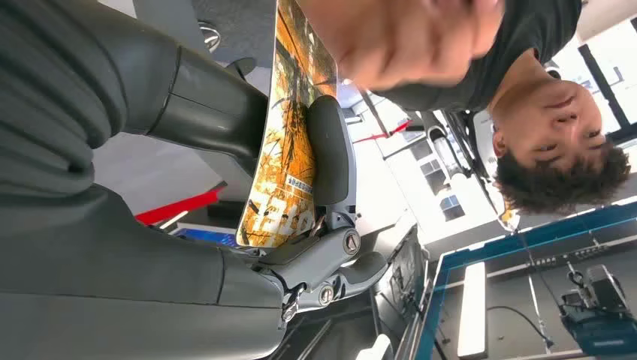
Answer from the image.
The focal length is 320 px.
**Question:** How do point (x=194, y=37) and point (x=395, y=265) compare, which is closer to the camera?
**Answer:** point (x=194, y=37)

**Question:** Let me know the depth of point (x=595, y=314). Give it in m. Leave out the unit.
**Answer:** 1.55

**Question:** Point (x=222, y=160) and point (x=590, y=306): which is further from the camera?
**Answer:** point (x=590, y=306)

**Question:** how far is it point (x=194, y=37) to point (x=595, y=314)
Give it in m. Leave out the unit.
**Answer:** 2.19

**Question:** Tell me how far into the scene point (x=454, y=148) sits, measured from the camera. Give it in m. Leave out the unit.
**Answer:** 1.79

